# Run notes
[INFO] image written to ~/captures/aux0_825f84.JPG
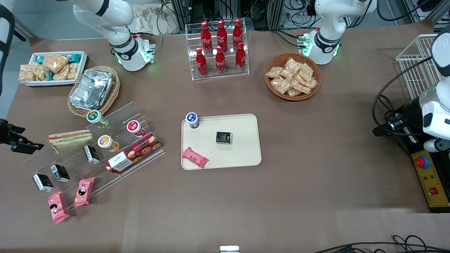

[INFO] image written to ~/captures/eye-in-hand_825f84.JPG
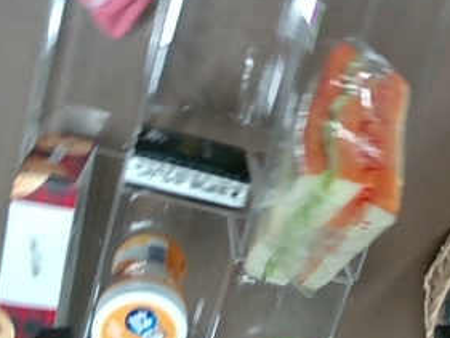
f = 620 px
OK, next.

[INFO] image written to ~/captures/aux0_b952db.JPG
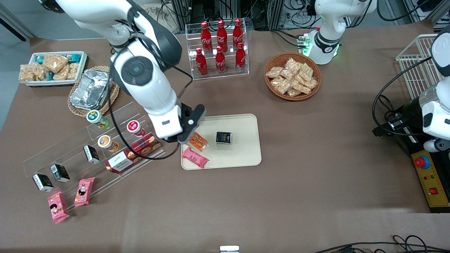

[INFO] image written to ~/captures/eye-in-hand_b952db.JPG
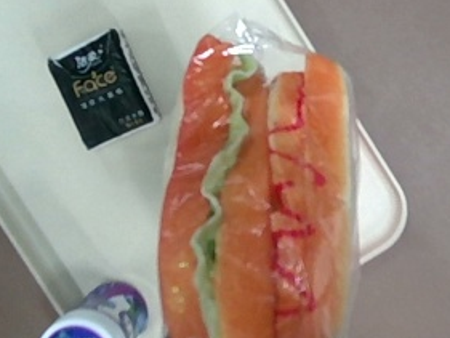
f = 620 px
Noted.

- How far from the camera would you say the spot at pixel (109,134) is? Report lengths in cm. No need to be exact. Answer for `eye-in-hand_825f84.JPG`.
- Approximately 51 centimetres.
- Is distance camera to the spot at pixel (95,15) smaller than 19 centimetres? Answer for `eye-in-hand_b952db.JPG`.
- No
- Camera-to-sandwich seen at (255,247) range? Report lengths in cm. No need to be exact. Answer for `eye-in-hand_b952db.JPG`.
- Somewhere near 15 centimetres.
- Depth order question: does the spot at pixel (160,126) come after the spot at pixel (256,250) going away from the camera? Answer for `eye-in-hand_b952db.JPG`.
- Yes
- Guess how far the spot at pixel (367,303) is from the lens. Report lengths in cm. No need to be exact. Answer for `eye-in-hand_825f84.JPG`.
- Around 57 centimetres.
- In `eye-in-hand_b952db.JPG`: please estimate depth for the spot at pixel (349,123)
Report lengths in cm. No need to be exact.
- Approximately 19 centimetres.
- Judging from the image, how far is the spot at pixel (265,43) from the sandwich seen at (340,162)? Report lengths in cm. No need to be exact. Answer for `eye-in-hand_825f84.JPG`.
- roughly 25 centimetres
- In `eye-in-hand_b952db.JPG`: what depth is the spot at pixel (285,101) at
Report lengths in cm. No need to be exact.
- About 18 centimetres.
